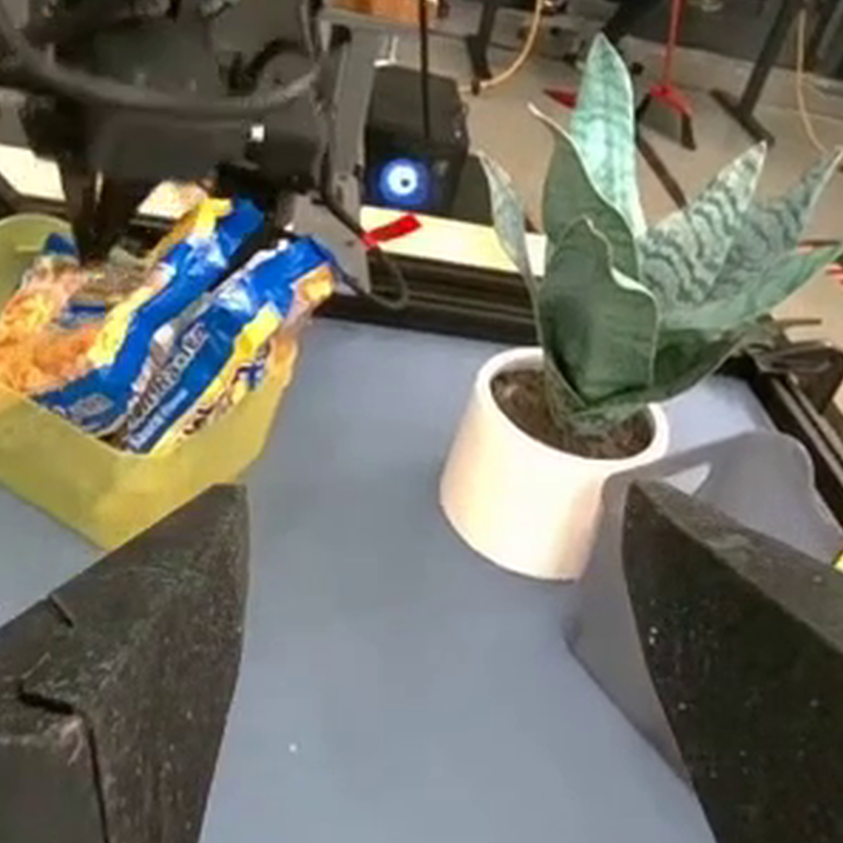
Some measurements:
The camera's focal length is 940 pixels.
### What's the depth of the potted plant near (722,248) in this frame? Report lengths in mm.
Around 405 millimeters.

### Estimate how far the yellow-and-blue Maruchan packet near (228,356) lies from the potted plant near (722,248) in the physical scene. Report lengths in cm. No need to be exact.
~22 centimeters

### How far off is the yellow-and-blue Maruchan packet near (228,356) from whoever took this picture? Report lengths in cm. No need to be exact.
I'd estimate 37 centimeters.

